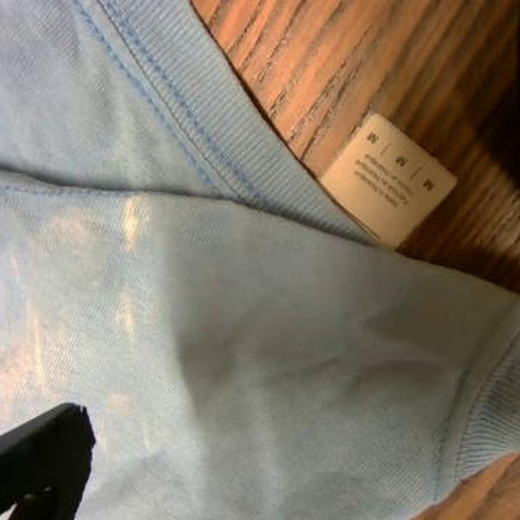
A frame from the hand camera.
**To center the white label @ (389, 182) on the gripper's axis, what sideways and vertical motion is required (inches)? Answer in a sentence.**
In gripper coordinates, pointing the fingers straight at the white label @ (389, 182) calls for a shift of 0.8 in to the right and 1.6 in up.

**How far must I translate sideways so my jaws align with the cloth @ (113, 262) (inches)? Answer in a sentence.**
The TCP must translate sideways to align with the cloth @ (113, 262), by 2.2 in to the left.

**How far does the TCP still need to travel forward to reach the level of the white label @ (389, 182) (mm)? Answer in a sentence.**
Measured along the approach axis, the fingertips are short of the white label @ (389, 182) by 40 mm.

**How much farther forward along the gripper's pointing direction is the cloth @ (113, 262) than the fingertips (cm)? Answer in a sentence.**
Ignoring sideways offset, the cloth @ (113, 262) is ahead of the fingertips along the gripper's axis by 4.8 cm.

